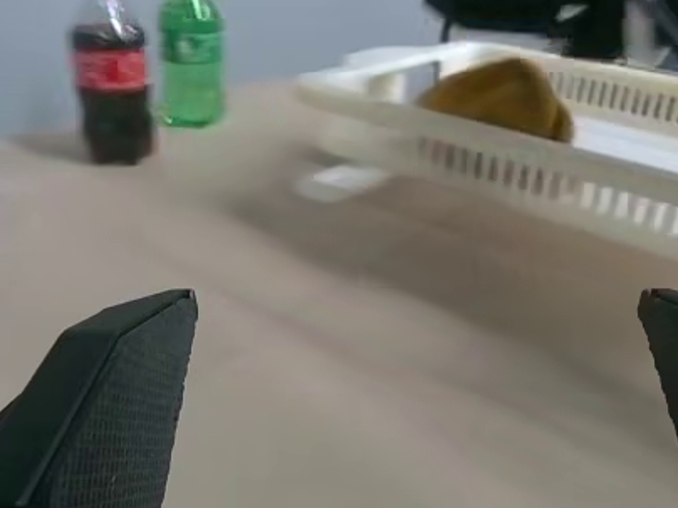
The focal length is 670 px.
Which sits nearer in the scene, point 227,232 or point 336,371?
point 336,371

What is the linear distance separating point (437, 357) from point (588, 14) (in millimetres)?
182

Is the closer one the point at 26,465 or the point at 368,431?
the point at 26,465

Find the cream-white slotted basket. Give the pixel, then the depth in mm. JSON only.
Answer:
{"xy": [628, 176], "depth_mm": 313}

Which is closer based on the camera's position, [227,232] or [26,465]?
[26,465]

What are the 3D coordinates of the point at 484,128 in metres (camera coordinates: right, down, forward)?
(0.077, -0.066, 0.350)

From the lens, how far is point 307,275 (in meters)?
0.396

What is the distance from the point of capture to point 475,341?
34.5cm

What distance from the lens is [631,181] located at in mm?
311

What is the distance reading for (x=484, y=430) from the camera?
0.927 ft

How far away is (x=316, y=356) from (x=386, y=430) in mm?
60

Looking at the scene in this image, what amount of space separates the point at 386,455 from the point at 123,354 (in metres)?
0.210

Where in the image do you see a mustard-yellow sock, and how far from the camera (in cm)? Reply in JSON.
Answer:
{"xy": [502, 94], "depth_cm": 38.4}

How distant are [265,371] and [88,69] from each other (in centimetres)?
31.1

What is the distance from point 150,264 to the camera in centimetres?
40.1

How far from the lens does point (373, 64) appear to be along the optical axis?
0.485 metres

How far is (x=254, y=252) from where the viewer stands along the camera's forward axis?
0.419 meters

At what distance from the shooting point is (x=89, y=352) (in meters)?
0.073

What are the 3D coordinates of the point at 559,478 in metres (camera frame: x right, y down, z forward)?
(0.088, 0.090, 0.259)
